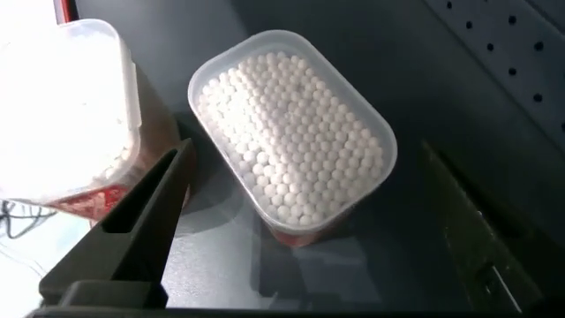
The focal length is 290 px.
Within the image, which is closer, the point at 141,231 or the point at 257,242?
the point at 141,231

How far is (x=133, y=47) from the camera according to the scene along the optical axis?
0.849 feet

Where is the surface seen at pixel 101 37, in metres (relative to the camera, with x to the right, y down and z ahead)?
(-0.086, -0.059, 0.139)

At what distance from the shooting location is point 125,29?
0.881 ft

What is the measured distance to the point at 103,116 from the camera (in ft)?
0.398

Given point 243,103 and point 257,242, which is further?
point 257,242

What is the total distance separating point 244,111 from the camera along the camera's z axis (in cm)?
12.5

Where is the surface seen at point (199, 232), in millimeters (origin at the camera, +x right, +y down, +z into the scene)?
(-50, 46, 181)

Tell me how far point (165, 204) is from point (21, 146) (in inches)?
2.86

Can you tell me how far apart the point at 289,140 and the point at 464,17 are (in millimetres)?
205

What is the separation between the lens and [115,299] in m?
0.061

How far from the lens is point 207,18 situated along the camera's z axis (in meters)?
0.271

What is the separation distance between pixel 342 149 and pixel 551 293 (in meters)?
0.071

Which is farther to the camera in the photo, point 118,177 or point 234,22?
point 234,22

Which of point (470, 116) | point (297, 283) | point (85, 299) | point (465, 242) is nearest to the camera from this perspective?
point (85, 299)

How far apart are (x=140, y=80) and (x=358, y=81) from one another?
0.158 metres

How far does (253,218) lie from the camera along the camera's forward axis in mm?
182

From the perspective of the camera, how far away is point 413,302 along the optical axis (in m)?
0.157

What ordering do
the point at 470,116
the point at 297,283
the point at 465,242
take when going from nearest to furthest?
the point at 465,242, the point at 297,283, the point at 470,116

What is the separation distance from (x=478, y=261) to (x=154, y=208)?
0.096 meters

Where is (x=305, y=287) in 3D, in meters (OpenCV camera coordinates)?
(0.014, 0.072, 0.163)

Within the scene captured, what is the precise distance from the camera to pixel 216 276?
169 millimetres
